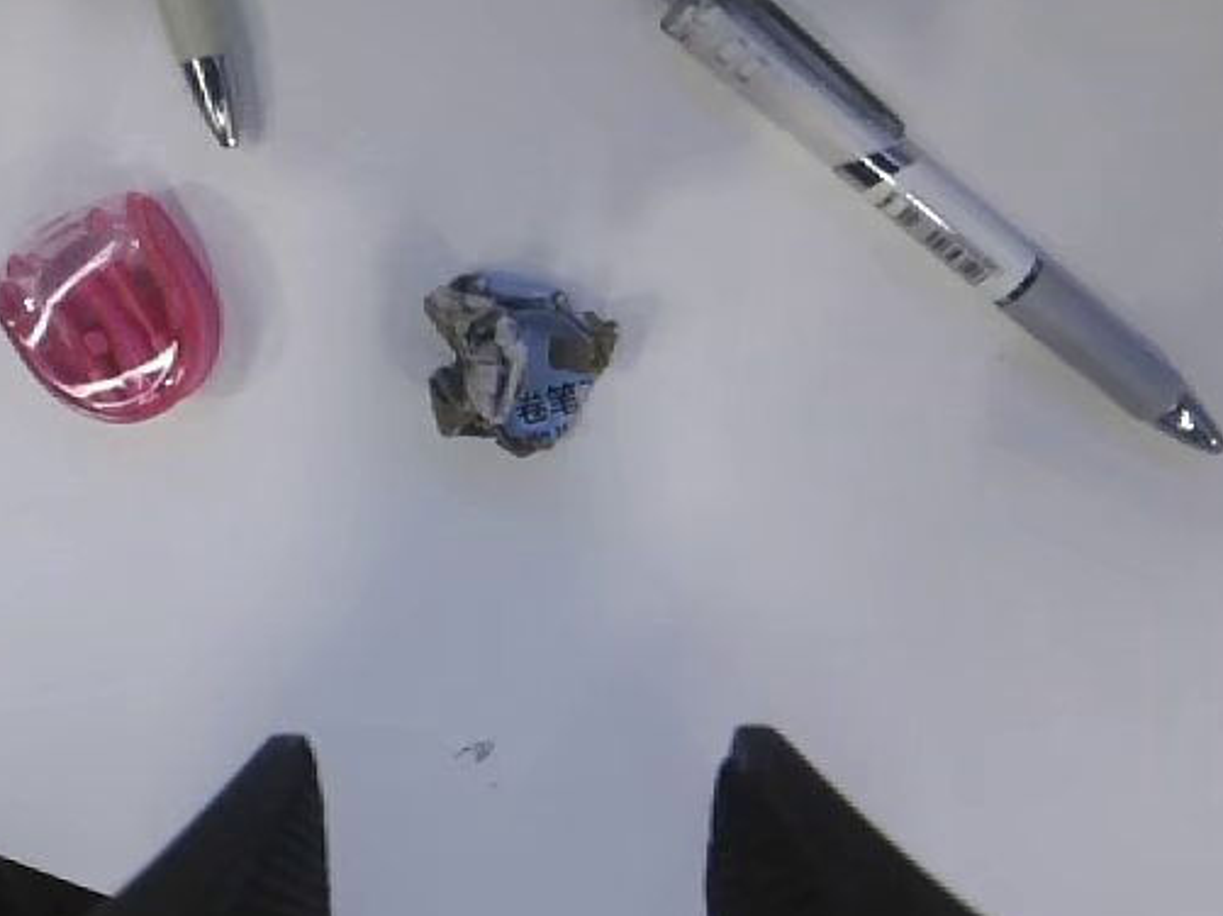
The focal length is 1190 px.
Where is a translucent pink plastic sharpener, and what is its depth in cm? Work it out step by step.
Pixel: (103, 303)
Opposite edges: (54, 223), (175, 403)
Size in the image = sqrt((175 - 54)**2 + (403 - 223)**2) = 217 px
True size ~ 4.0 cm
Depth = focal length * true size / size in the image = 1190 * 4.0 / 217 = 21.9 cm
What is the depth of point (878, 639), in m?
0.26
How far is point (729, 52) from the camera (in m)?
0.22
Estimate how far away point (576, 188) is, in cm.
23.6
